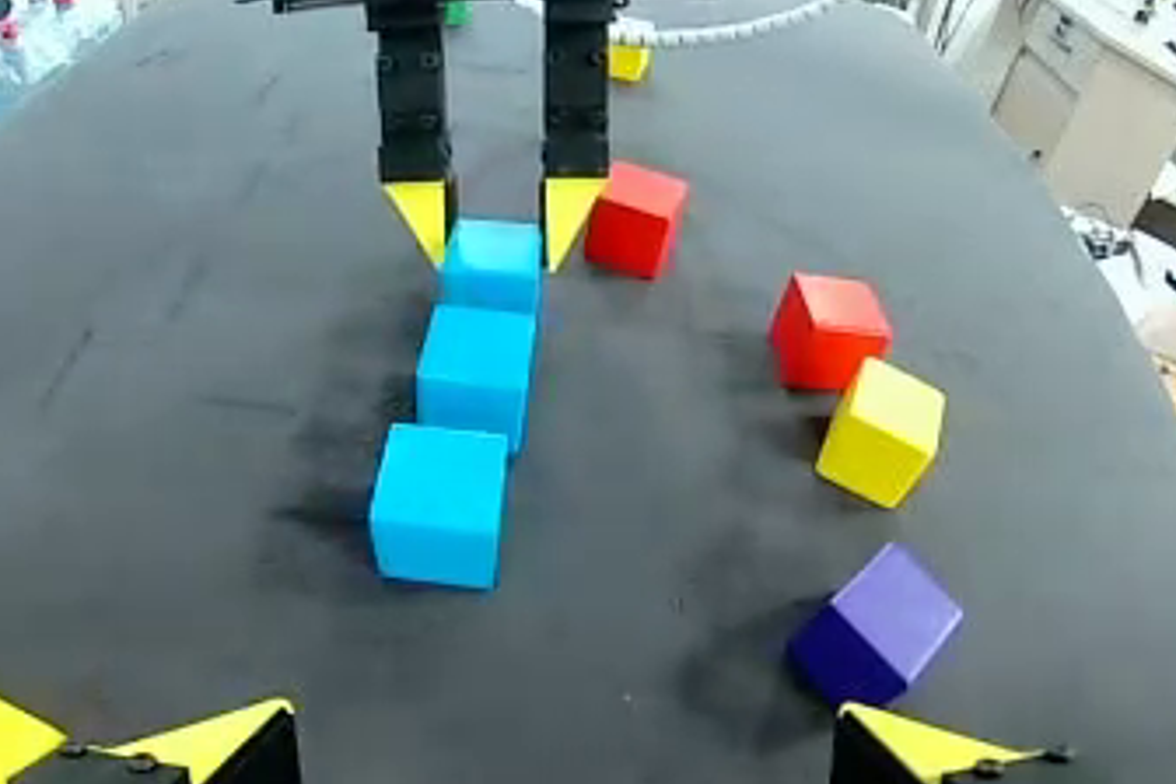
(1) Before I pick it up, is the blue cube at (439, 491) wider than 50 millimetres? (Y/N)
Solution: N
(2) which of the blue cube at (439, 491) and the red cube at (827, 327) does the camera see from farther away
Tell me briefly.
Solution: It would be the red cube.
